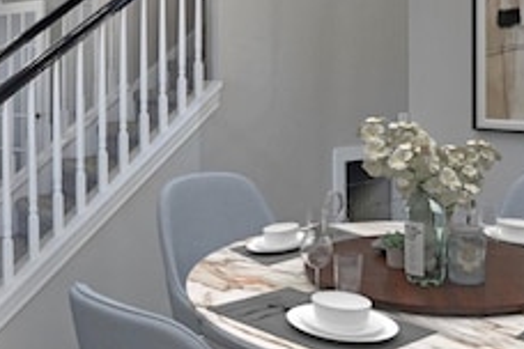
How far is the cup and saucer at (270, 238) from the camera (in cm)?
202.1
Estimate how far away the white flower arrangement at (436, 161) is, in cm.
169.2
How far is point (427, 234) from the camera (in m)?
1.71
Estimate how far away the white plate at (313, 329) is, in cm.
138.8
